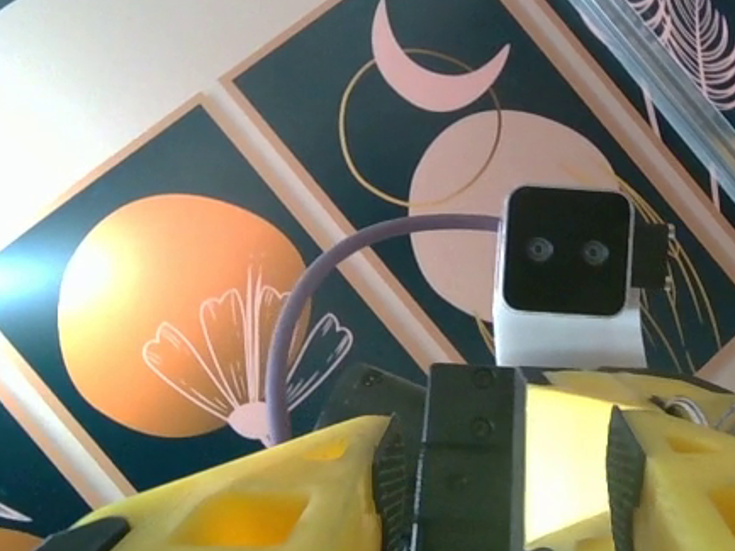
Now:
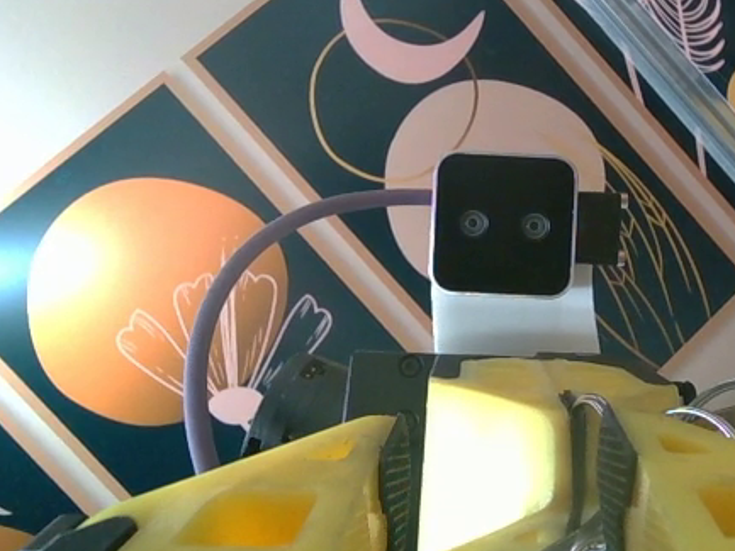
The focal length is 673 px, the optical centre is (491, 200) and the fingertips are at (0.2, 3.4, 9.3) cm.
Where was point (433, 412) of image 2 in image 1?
[536, 416]
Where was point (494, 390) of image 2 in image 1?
[592, 395]
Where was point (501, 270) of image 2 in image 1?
[563, 292]
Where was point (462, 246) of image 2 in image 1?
[528, 270]
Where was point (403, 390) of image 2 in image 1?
[478, 399]
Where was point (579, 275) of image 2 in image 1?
[632, 298]
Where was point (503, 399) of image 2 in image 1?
[602, 403]
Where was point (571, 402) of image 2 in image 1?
[667, 405]
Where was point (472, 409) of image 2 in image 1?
[579, 409]
